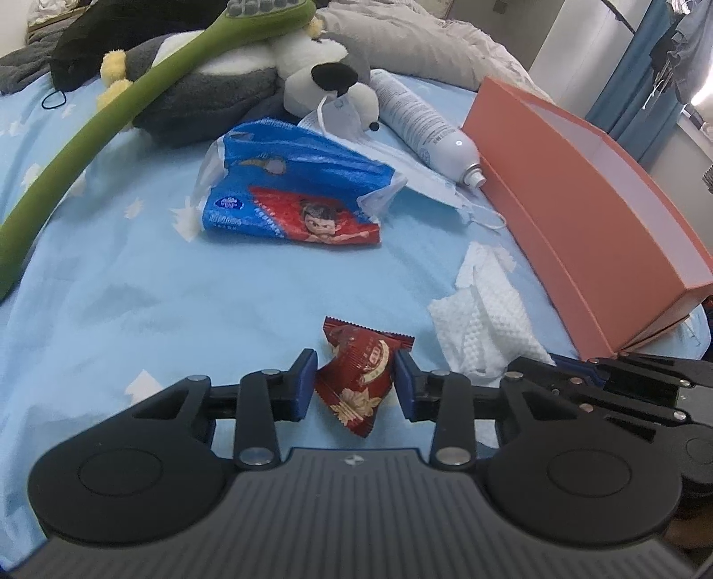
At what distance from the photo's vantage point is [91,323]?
0.516 ft

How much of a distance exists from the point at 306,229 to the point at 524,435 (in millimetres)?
206

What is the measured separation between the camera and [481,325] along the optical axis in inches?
7.38

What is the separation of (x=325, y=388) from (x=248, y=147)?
175 mm

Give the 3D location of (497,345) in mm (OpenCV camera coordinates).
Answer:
(84, 39, 182)

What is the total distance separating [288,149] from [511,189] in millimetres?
241

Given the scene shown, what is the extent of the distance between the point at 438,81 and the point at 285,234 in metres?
0.580

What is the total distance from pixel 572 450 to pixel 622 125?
2.572 meters

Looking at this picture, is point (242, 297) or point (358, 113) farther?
point (358, 113)

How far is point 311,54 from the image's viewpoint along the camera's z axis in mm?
297

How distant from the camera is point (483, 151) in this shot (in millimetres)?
368

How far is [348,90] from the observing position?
294mm

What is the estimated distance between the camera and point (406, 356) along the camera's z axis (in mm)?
137

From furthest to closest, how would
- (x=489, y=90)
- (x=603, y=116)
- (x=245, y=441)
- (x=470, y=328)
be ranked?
(x=603, y=116), (x=489, y=90), (x=470, y=328), (x=245, y=441)

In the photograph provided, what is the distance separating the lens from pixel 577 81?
153.5 centimetres

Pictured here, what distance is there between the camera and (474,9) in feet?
4.809

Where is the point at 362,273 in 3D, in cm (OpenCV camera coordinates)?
(0.5, -0.4, 24.1)

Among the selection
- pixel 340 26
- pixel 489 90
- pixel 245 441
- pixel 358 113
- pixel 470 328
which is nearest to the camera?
pixel 245 441

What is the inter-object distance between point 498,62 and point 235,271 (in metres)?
1.137

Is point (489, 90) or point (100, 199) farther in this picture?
point (489, 90)

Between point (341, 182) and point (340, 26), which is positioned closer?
point (341, 182)

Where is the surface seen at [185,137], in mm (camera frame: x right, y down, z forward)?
(-160, -133, 264)

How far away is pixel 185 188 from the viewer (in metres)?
0.249
